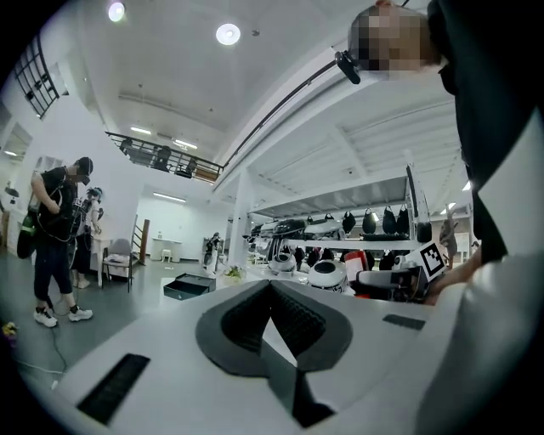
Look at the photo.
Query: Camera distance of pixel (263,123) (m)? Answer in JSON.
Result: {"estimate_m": 2.42}
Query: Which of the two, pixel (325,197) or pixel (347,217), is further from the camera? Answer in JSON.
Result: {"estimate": "pixel (347,217)"}
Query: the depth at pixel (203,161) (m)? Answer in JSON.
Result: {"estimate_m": 3.93}
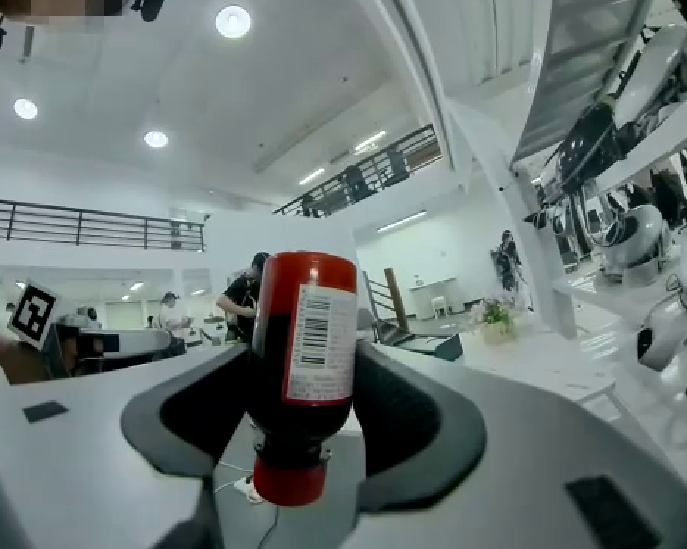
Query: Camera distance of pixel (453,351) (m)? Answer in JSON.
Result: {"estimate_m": 0.78}
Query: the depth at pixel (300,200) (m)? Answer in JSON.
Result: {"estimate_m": 5.64}
